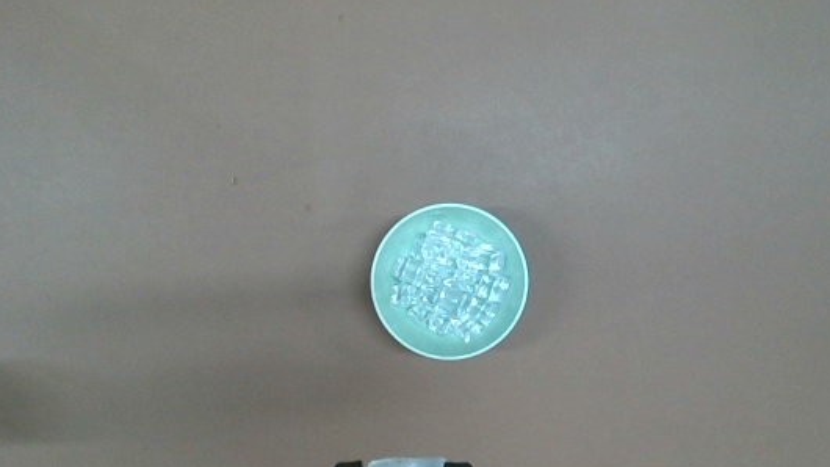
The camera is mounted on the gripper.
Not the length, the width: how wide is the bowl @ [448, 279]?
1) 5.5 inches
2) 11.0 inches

1) 5.5 inches

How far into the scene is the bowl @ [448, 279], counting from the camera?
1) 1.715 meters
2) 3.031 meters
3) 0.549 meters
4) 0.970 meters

3) 0.549 meters

